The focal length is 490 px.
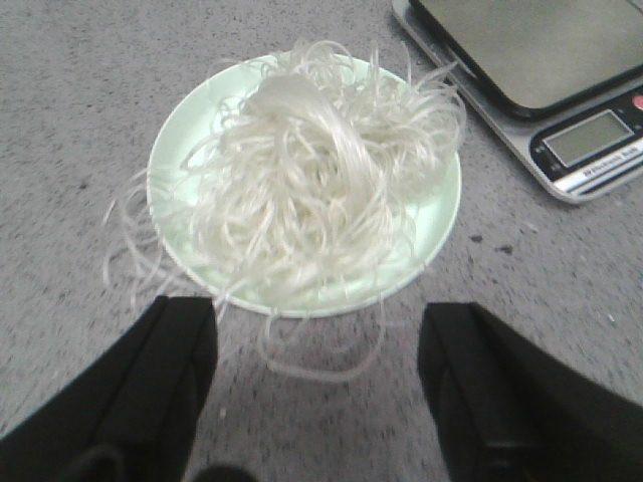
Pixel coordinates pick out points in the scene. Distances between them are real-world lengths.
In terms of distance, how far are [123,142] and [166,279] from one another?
0.106 meters

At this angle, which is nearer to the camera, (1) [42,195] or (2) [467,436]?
(2) [467,436]

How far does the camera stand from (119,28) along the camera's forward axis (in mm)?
378

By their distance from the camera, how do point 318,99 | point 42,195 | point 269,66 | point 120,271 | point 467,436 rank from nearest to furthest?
point 467,436 → point 318,99 → point 120,271 → point 42,195 → point 269,66

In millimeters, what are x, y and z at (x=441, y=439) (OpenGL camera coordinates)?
(23, -42, -94)

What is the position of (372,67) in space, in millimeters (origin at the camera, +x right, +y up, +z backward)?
(33, 100, -327)

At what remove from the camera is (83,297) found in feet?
0.890

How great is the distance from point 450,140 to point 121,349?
9.80 inches

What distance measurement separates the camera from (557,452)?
72 millimetres

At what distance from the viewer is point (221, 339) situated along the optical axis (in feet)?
0.853

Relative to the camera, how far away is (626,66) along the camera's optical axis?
314 millimetres

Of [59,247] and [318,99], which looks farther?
[59,247]

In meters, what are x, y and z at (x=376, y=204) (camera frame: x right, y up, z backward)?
(0.029, 0.008, -0.264)

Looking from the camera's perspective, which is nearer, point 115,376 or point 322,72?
point 115,376

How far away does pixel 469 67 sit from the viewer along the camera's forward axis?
315 mm

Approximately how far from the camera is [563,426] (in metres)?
0.071

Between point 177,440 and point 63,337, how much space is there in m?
0.212

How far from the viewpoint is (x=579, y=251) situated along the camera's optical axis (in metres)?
0.288

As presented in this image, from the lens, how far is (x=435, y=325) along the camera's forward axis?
0.331 ft

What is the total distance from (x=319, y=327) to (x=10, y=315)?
0.543 feet

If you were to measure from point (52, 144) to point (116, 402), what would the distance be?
0.294m

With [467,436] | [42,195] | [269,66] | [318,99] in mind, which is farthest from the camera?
[269,66]

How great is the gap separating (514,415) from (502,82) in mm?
264
